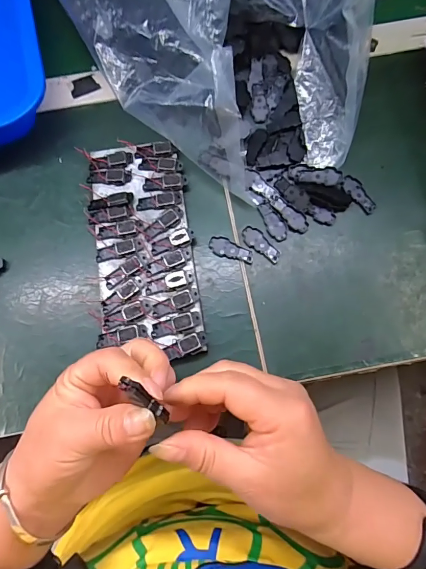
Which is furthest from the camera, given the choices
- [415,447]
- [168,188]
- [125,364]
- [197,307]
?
[415,447]

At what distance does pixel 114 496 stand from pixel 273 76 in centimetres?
44.4

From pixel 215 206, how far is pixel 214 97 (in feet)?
0.29

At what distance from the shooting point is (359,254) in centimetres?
31.5

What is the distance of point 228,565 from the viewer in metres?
0.24

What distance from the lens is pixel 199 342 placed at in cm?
28.5

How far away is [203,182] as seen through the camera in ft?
1.11

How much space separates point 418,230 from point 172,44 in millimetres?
254

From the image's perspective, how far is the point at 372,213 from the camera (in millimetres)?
325

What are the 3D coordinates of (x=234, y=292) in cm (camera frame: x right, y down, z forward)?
(1.8, 0.7, 30.6)

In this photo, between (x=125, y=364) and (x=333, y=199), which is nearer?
(x=125, y=364)

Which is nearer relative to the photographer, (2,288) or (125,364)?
(125,364)

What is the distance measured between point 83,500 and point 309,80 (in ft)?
1.23

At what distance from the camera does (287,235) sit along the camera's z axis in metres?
0.32

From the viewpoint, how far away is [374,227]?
0.32m

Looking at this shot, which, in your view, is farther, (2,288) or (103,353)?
(2,288)

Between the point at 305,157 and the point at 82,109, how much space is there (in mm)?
224

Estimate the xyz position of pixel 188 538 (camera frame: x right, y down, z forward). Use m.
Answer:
(-0.017, 0.180, 0.264)

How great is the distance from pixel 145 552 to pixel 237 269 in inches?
8.59

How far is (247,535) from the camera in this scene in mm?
269

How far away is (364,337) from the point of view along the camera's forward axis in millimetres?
296

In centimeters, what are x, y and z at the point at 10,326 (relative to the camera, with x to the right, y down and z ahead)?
(-16.3, 3.3, 29.9)

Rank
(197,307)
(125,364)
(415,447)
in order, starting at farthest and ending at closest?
1. (415,447)
2. (197,307)
3. (125,364)
